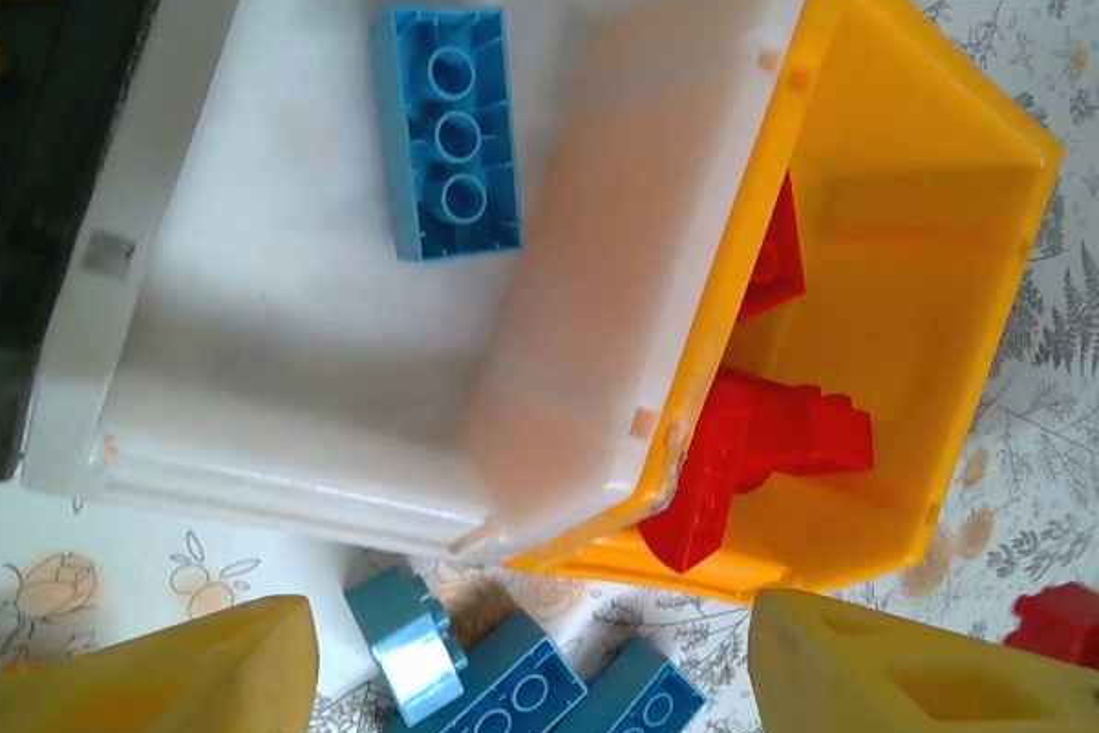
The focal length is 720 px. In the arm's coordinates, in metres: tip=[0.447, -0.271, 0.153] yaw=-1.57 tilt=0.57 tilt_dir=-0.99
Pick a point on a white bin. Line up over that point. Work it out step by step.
White bin: pixel (295, 399)
Where the gripper would land: (353, 455)
Error right in the picture ~ -0.008 m
Error up in the picture ~ 0.009 m
Picture right, in the arm's axes = (cos(yaw), sin(yaw)) = (cos(-1.57), sin(-1.57)) = (0.001, -1.000)
Picture up, in the arm's axes = (-sin(yaw), cos(yaw)) = (1.000, 0.001)
Move = error right * picture right + error up * picture up = -0.008 * (0.001, -1.000) + 0.009 * (1.000, 0.001) = (0.009, 0.008) m
Goal = tip + move = (0.447, -0.271) + (0.009, 0.008) = (0.456, -0.263) m
Length of the move = sqrt(0.009**2 + 0.008**2) = 0.012 m
Lined up to begin with (within 0.02 m)? 0.012 < 0.02, so yes
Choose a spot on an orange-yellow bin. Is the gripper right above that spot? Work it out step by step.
Orange-yellow bin: pixel (917, 198)
Where the gripper would land: (353, 455)
Error right in the picture ~ 0.197 m
Error up in the picture ~ 0.065 m
Picture right, in the arm's axes = (cos(yaw), sin(yaw)) = (cos(-1.57), sin(-1.57)) = (0.001, -1.000)
Picture up, in the arm's axes = (-sin(yaw), cos(yaw)) = (1.000, 0.001)
Move = error right * picture right + error up * picture up = 0.197 * (0.001, -1.000) + 0.065 * (1.000, 0.001) = (0.065, -0.197) m
Goal = tip + move = (0.447, -0.271) + (0.065, -0.197) = (0.512, -0.468) m
Length of the move = sqrt(0.065**2 + (-0.197)**2) = 0.207 m
Lined up (within 0.02 m)? 0.207 >= 0.02, so no
